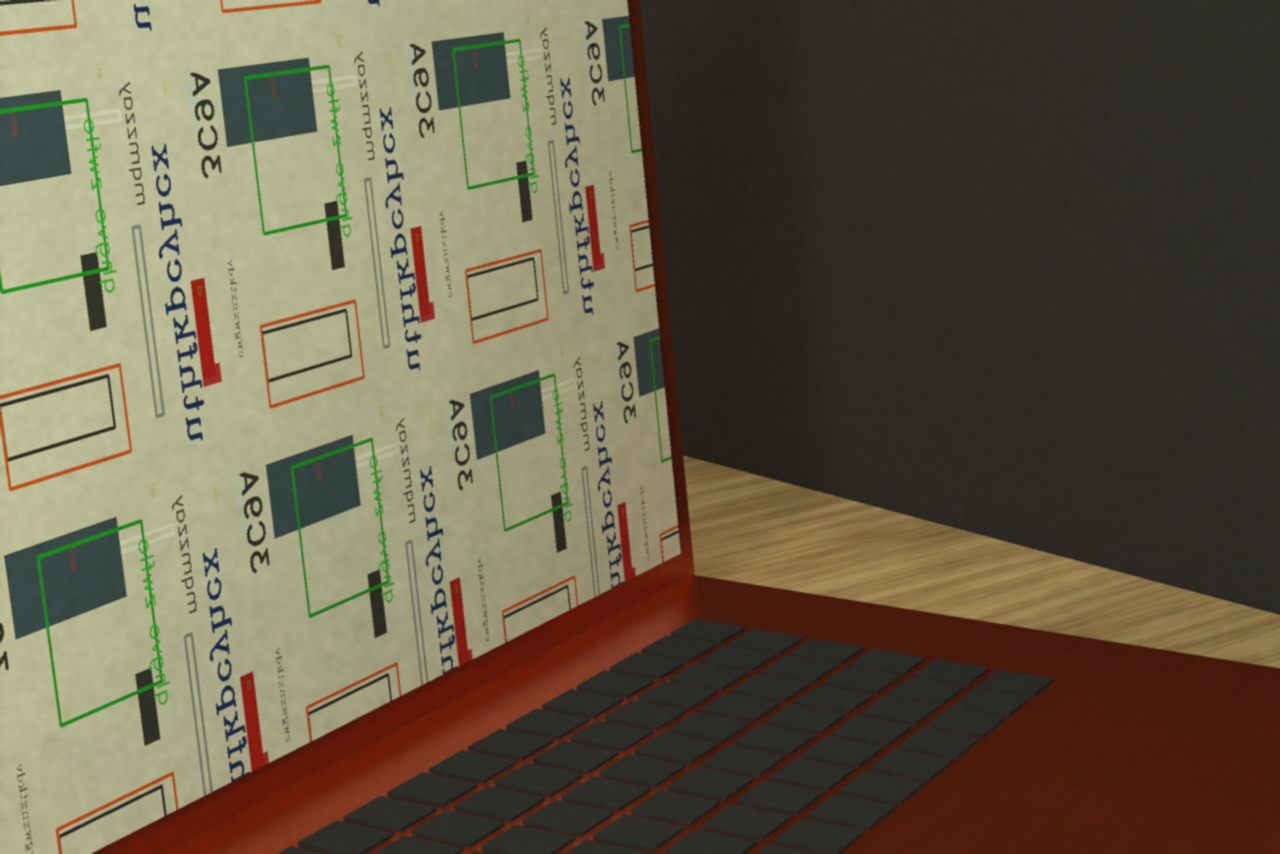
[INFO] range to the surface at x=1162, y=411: 89.8 cm
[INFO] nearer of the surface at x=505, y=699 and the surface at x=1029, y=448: The surface at x=505, y=699
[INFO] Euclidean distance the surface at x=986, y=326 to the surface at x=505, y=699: 28.0 cm
